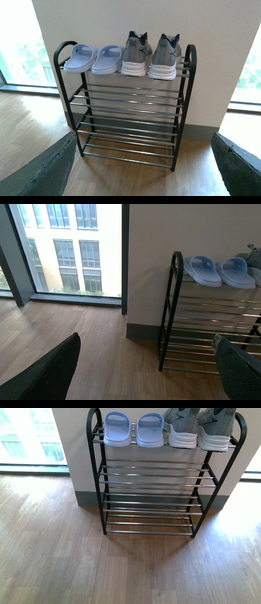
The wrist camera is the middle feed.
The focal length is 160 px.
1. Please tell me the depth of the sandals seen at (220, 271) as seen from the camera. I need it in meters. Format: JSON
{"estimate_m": 0.53}
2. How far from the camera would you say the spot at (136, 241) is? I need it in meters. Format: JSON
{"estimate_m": 0.64}
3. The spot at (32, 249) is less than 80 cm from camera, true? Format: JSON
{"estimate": false}
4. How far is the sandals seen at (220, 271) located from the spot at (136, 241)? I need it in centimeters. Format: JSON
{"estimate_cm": 32}
